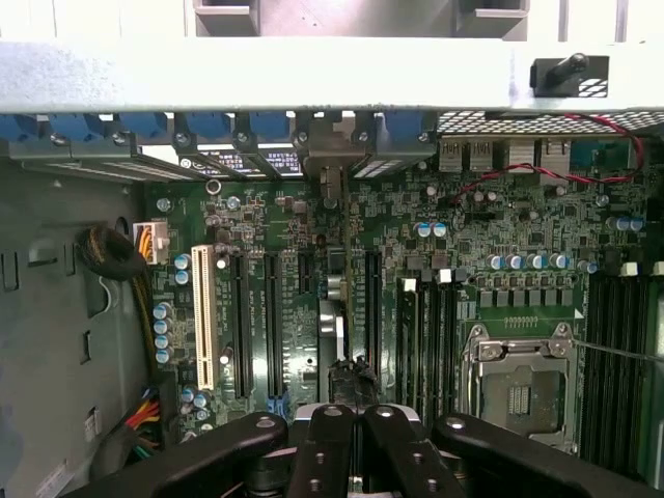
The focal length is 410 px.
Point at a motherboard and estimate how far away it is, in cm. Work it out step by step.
Location: (467, 298)
Edge pixels: (152, 275), (651, 317)
Apparent span = √((651 - 152)² + (317 - 275)²) = 501 px
Physical span ≈ 31.7 cm
Distance from the camera = focal length × physical span / apparent span = 410 × 31.7 / 501 = 25.9 cm
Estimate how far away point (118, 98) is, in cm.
9.5
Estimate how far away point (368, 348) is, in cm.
25.6
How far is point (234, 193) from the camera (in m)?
0.247
